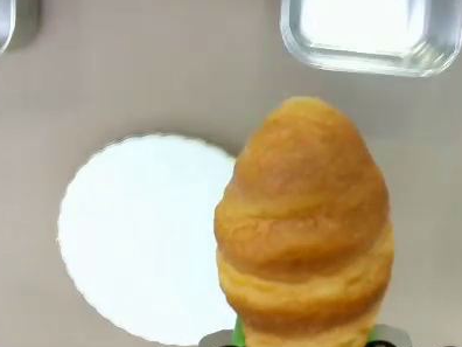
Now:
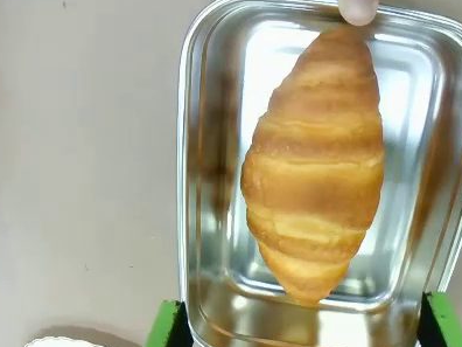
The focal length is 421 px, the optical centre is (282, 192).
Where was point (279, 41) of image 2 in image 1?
out of view
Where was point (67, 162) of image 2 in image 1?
out of view
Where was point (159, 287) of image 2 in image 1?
[233, 62]
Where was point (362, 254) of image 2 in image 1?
[397, 8]
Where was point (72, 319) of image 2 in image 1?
[136, 124]
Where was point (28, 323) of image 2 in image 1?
[81, 149]
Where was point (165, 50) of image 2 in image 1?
out of view
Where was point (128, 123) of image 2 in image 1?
out of view
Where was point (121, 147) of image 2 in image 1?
out of view
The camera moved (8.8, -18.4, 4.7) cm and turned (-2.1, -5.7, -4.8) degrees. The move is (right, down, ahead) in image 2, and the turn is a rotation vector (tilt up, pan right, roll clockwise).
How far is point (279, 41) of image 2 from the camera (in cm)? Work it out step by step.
Match in image 1: out of view, so can't triangulate
Estimated depth ≈ 19.8 cm
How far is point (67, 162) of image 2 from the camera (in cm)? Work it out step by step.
Match in image 1: out of view, so can't triangulate
Estimated depth ≈ 24.6 cm
